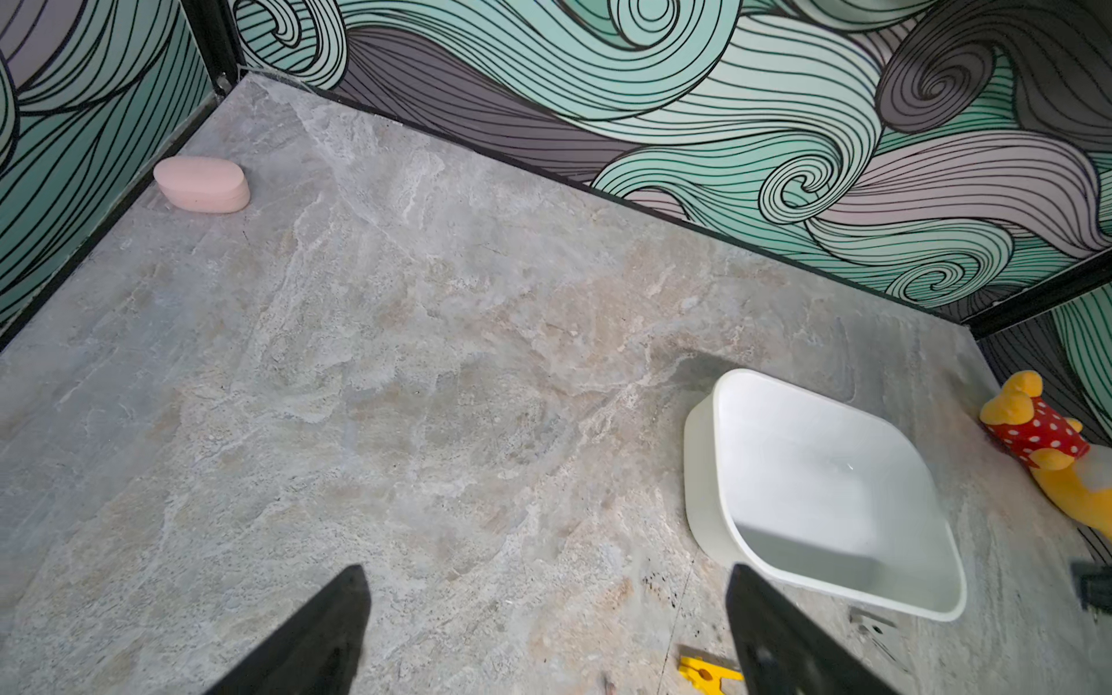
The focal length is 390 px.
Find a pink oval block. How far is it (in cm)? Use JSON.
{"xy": [202, 184], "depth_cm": 32.3}
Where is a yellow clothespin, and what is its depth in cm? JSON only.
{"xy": [704, 674], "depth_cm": 29.2}
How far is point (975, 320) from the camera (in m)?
0.706
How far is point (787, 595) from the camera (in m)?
0.346
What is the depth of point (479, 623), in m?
0.267
